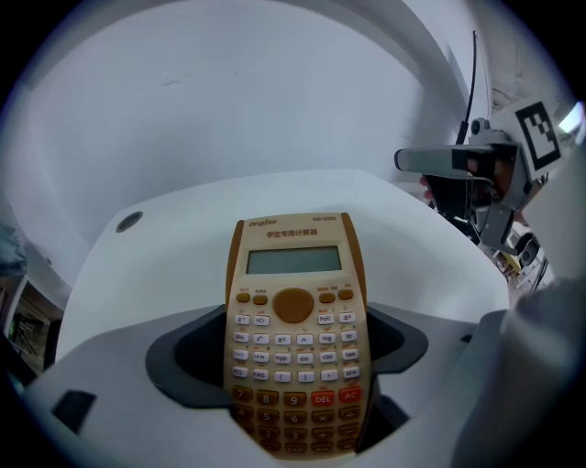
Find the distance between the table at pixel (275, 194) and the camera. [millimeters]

Looks like 282mm.

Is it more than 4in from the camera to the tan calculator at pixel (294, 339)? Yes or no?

no

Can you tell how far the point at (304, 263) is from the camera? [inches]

The camera is 3.6in from the point at (304, 263).

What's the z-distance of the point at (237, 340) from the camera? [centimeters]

Roughly 7.2cm from the viewpoint.

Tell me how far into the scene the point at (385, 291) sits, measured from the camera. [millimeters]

It's about 132mm away.

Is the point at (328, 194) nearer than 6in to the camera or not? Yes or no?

no

